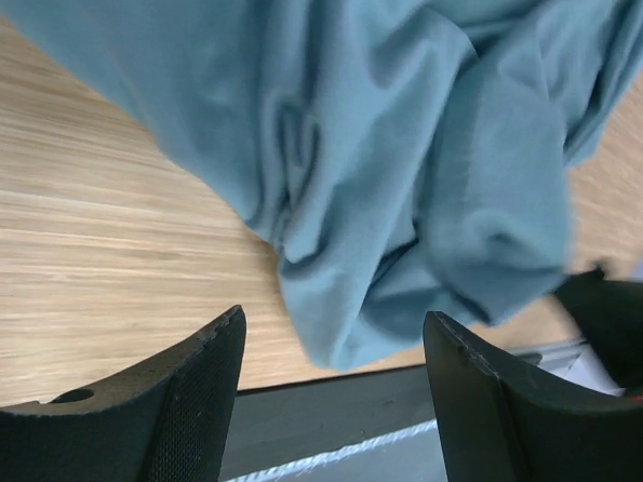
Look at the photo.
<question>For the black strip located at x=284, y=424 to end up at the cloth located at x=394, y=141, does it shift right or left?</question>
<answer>right</answer>
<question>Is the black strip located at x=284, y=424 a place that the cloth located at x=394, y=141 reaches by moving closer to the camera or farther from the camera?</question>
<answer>farther</answer>
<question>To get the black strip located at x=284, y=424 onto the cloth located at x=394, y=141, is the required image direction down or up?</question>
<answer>up</answer>
